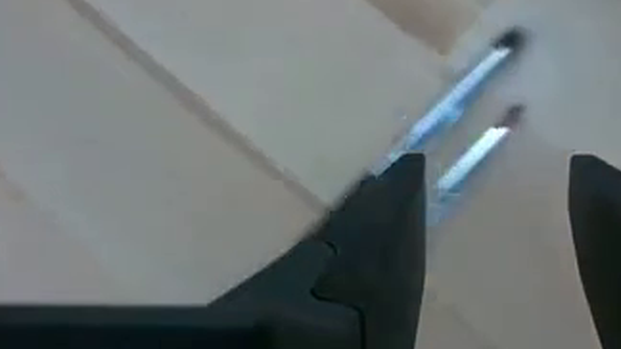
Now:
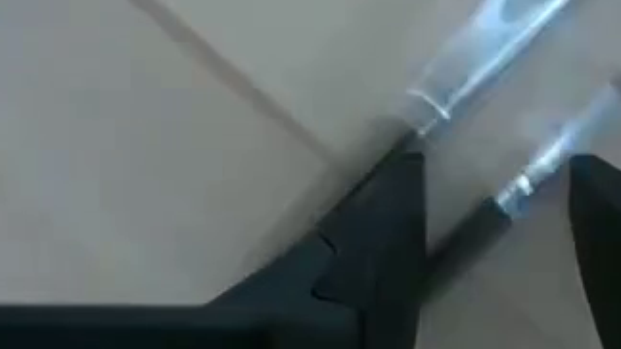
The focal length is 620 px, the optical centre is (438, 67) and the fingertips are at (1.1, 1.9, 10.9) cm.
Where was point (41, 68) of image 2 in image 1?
[68, 118]
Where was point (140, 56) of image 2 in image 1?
[152, 110]
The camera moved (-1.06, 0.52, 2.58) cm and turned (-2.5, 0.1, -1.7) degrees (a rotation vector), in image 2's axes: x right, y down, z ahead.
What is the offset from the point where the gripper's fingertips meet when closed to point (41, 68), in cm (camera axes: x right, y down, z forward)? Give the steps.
Match in image 1: (68, 118)
Lens distortion: small
With the camera's turn undone = (68, 118) rotated by (2.5, -0.1, 1.7) degrees = (66, 80)
Parallax in x = 66 − 41 = 25 px
Pixels from centre = 66 − 438 = -372 px
Depth = (focal length × move right − pixels from centre × move ahead) / parallax = (620 × (-1.06) − (-372) × 2.58) / 25 = (-657.2 − (-959.76)) / 25 = 302.56 / 25 = 12.1 cm
Right of the camera ≈ -7.9 cm
Down from the camera ≈ 0.0 cm
From the fingertips = (right, down, depth) − fingertips = (-7.9, 0.0, 12.1) − (1.1, 1.9, 10.9) = (-9.0, -1.9, 1.2) cm
Between the fingers? no
